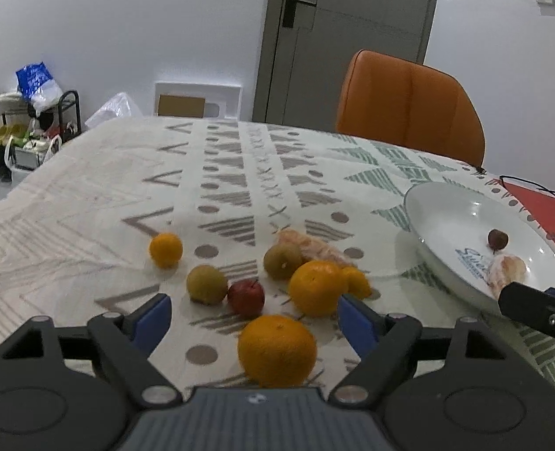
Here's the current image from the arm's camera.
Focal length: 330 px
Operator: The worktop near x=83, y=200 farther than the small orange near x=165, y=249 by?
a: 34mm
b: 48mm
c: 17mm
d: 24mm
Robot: b
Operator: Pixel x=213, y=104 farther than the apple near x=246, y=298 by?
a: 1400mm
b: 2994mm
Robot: a
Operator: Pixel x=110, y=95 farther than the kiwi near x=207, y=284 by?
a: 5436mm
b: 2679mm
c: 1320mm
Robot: c
